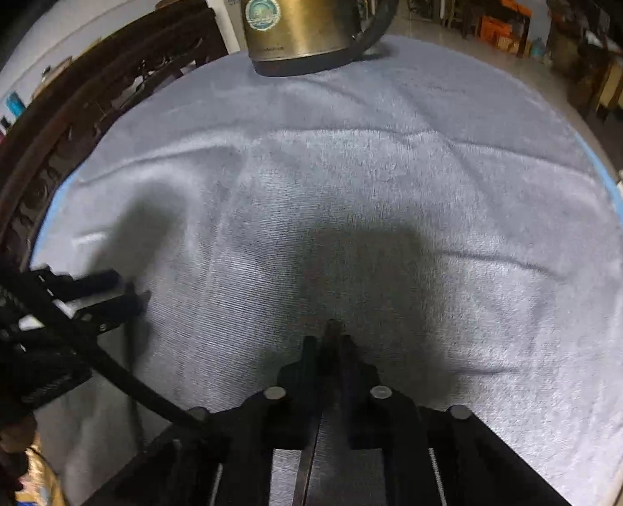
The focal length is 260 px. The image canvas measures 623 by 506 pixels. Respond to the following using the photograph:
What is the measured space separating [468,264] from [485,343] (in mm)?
47

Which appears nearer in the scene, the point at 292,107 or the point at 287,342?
the point at 287,342

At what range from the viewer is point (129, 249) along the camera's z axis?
0.18 meters

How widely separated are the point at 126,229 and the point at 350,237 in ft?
0.66

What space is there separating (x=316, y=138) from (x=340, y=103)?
0.06m

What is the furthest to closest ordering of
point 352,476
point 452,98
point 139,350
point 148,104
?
point 148,104 → point 452,98 → point 139,350 → point 352,476

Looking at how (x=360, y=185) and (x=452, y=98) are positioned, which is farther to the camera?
(x=452, y=98)

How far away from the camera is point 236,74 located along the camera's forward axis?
0.31m

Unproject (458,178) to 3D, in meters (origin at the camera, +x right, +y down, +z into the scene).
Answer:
(0.104, -0.056, 0.157)

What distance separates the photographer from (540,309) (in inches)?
4.19

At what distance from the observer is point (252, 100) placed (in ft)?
0.81

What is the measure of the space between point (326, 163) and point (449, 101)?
164 mm

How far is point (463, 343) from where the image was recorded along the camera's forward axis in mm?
110

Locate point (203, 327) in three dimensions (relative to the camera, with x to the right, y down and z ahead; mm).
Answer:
(-64, 43, 138)

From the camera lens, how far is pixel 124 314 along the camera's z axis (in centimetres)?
12.5

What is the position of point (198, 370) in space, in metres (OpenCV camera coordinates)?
(-0.066, 0.066, 0.127)

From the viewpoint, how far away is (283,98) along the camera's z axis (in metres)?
0.24

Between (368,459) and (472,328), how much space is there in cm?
8.7

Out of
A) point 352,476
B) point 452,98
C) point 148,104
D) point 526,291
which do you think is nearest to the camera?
point 352,476

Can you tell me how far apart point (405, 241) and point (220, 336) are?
120mm

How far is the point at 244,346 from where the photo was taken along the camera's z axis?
0.13m

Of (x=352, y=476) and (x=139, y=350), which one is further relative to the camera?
(x=139, y=350)

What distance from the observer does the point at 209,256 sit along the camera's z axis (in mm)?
160
